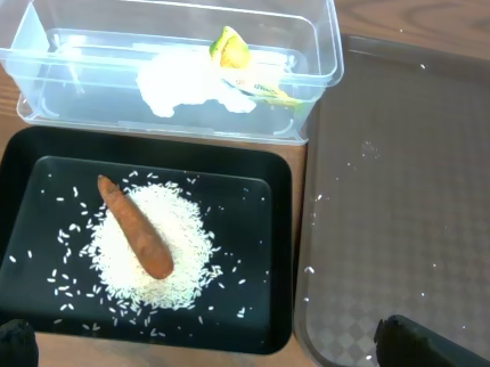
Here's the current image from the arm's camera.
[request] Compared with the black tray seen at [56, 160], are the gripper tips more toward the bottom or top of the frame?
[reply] bottom
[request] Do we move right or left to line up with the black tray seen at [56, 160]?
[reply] left
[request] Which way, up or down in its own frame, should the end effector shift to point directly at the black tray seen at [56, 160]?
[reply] down
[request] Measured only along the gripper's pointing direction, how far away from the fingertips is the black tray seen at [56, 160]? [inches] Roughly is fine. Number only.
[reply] 12
